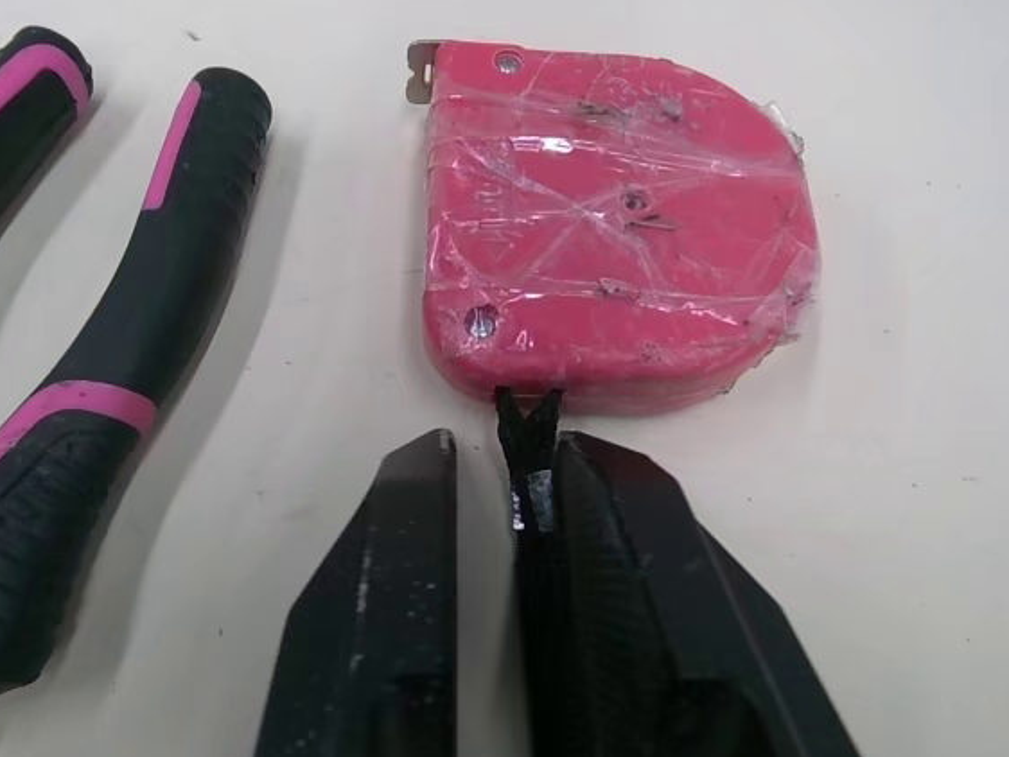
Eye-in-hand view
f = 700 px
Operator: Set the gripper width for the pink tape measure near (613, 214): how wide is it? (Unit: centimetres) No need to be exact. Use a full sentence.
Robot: The breadth of the pink tape measure near (613, 214) is about 6 cm.
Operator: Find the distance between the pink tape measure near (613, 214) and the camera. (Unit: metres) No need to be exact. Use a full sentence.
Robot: In this image, the depth of the pink tape measure near (613, 214) is roughly 0.10 m.
